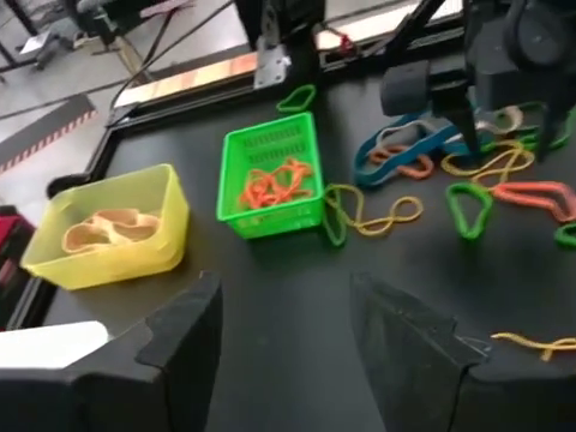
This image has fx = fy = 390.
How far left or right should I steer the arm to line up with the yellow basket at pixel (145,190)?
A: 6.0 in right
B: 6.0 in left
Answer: B
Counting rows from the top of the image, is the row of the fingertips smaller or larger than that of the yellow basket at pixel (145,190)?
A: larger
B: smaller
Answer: A
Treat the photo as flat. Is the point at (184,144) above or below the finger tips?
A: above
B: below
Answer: A
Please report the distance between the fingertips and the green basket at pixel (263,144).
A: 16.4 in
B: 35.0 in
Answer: A
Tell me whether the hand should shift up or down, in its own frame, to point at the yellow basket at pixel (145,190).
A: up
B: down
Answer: B
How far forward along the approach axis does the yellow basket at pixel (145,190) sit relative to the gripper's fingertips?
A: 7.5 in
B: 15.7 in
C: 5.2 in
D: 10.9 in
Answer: B
